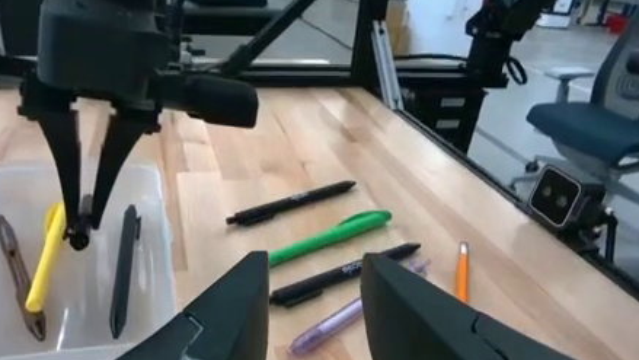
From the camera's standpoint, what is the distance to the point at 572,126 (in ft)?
7.19

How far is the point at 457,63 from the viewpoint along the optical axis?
0.91 m

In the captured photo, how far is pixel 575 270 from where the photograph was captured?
39.8cm

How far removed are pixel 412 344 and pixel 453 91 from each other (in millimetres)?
824

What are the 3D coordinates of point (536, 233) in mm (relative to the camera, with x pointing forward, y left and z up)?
(443, -194, -49)

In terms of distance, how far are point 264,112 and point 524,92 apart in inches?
121.98

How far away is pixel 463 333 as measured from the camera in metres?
0.07

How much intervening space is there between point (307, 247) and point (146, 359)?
331mm

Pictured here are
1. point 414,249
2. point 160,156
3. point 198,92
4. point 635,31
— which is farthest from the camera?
point 635,31

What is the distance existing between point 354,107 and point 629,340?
46.2cm

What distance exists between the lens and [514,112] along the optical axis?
3204mm

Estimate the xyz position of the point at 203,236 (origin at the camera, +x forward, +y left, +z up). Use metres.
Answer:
(0.383, 0.097, -0.047)

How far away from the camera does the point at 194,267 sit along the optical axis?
1.139 ft

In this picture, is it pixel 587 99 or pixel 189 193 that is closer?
pixel 189 193

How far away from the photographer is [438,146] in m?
0.61

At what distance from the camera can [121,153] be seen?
270 millimetres

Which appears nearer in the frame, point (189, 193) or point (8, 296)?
point (8, 296)

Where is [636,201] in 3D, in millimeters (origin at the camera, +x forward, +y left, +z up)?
(2485, -1566, -110)

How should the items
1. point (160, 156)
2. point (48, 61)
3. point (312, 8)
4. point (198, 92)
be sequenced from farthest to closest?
1. point (312, 8)
2. point (160, 156)
3. point (198, 92)
4. point (48, 61)

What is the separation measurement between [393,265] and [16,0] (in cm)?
115.0

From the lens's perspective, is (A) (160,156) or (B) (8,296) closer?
(B) (8,296)

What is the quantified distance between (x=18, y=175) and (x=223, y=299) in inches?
14.25

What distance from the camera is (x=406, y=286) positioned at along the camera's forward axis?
88 mm
